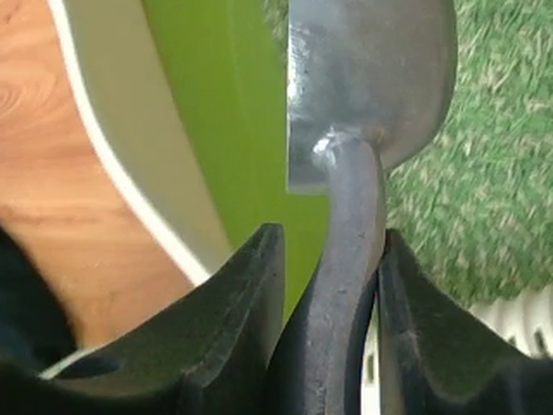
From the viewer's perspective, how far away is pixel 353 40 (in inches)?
5.55

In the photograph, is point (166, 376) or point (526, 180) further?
point (526, 180)

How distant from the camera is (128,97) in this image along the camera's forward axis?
0.33 meters

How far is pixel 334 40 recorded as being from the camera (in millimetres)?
140

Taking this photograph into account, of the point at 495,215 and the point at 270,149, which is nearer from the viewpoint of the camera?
the point at 495,215

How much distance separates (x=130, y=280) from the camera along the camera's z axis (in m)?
0.59

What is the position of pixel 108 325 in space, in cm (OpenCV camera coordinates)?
(-14.7, 10.3, 62.5)

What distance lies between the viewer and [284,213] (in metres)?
0.37

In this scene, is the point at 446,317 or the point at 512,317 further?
the point at 512,317

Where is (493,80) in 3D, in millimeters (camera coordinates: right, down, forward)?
(104, -61, 309)

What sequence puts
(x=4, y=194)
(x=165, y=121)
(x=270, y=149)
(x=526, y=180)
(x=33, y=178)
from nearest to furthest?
(x=526, y=180) → (x=165, y=121) → (x=270, y=149) → (x=33, y=178) → (x=4, y=194)

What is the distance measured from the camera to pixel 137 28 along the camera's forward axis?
351 millimetres

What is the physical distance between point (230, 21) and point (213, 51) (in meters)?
0.02

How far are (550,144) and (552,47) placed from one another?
0.04 metres

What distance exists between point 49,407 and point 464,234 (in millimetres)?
318

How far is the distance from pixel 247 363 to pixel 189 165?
0.25m

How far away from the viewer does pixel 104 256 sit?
606 mm

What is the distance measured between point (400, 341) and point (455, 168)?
26.3cm

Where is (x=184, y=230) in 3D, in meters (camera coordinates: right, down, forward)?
(-0.041, 0.010, 0.313)

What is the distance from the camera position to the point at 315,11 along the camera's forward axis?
0.14 metres

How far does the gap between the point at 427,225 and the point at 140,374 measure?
29.6 cm

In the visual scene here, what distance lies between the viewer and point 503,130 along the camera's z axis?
312mm

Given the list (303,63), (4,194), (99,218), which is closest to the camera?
(303,63)
